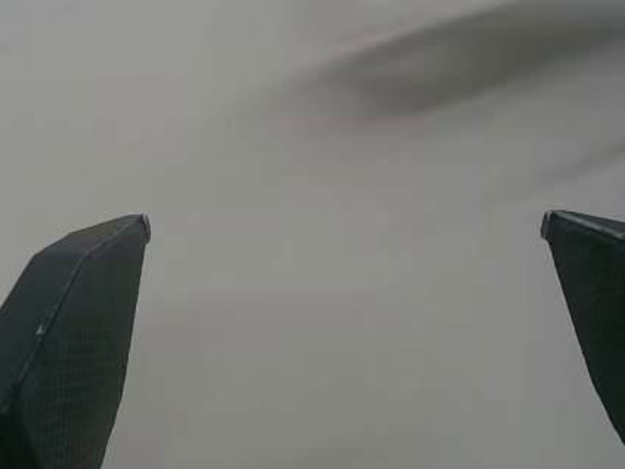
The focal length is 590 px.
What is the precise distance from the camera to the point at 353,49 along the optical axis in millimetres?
318

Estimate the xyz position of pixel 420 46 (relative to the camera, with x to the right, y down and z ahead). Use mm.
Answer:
(59, -104, 317)

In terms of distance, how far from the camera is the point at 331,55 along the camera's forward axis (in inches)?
12.41

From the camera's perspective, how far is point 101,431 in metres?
0.08

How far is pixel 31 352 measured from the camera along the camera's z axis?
0.06m

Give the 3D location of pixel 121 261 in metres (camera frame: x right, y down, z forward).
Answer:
(-0.029, 0.004, 0.087)

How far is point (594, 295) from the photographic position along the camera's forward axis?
9.0 cm

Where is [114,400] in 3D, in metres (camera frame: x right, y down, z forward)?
(-0.028, 0.023, 0.082)

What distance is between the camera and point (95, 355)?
7.4 centimetres

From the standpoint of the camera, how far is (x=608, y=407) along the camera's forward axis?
0.288 ft

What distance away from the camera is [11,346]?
61 millimetres

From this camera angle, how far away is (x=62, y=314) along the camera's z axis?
66 mm
